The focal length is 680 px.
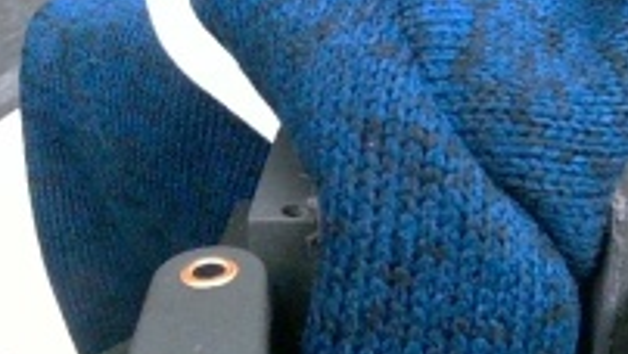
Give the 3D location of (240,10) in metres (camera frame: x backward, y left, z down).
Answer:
(-0.081, 0.009, -0.020)

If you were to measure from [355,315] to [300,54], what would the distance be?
2.9 centimetres

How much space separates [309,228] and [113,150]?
0.061m

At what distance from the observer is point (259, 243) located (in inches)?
3.02

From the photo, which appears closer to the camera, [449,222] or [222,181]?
[449,222]

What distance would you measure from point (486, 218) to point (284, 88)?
1.08 inches

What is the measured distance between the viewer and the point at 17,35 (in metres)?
1.627

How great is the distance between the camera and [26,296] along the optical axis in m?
0.421

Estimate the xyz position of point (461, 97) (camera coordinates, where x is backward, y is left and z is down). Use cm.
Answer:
(-7.1, -1.6, -0.9)

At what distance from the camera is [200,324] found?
0.064 m

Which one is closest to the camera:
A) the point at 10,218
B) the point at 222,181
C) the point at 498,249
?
the point at 498,249

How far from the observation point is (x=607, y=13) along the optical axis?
0.247 feet

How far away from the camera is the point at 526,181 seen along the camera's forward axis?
70 mm

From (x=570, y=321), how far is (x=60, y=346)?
0.378m

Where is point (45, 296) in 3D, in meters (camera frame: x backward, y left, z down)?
(-0.421, 0.157, 0.069)

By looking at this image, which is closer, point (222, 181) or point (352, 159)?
point (352, 159)

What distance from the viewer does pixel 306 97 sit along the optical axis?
0.247 feet

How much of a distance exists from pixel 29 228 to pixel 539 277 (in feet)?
1.429

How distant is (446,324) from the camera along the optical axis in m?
0.069

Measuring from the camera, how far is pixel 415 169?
2.74 inches

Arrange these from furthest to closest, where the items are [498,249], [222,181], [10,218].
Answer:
1. [10,218]
2. [222,181]
3. [498,249]
